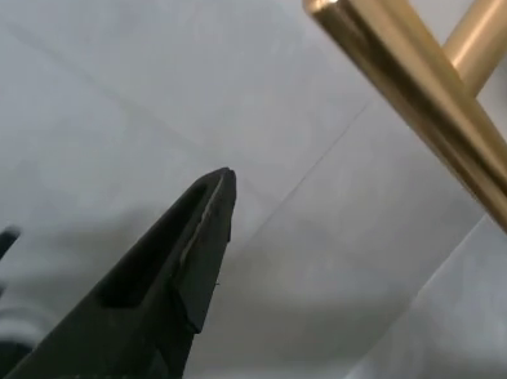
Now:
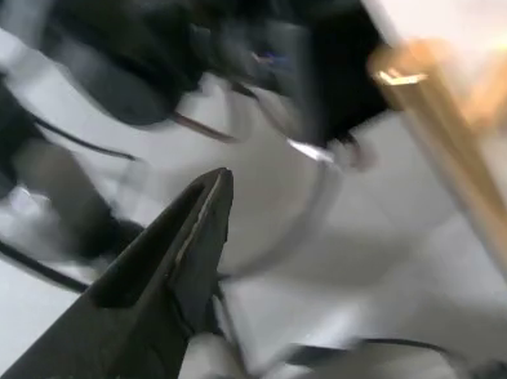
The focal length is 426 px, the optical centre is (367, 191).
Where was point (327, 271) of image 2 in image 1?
[320, 346]
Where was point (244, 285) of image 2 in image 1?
[231, 377]
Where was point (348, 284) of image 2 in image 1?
[346, 355]
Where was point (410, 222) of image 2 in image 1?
[402, 280]
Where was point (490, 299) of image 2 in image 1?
[499, 358]
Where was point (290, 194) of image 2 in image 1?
[265, 276]
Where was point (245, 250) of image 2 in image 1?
[226, 342]
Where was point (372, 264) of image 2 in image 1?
[368, 331]
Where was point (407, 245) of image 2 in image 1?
[402, 304]
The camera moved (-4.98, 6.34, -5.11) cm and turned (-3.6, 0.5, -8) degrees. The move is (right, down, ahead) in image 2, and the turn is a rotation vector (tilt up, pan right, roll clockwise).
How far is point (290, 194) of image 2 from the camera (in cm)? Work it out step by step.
Same point in image 1: (265, 276)
Lens distortion: small
With the camera's turn undone = (265, 276) rotated by (3.6, -0.5, 8) degrees = (253, 234)
Disparity in y = 234 - 194 = 40 px
Pixels from centre = 234 - 191 = 43 px
Depth = (focal length * move down - pixels from centre * move ahead) / disparity = (426 * 6.34 - 43 * (-5.11)) / 40 = (2700.84 - (-219.73)) / 40 = 2920.57 / 40 = 73.0 cm
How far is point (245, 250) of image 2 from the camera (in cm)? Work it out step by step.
Same point in image 1: (226, 342)
Lens distortion: small
With the camera's turn undone = (226, 342) rotated by (3.6, -0.5, 8) degrees = (207, 292)
Disparity in y = 292 - 250 = 42 px
Pixels from centre = 292 - 191 = 101 px
Depth = (focal length * move down - pixels from centre * move ahead) / disparity = (426 * 6.34 - 101 * (-5.11)) / 42 = (2700.84 - (-516.11)) / 42 = 3216.95 / 42 = 76.6 cm
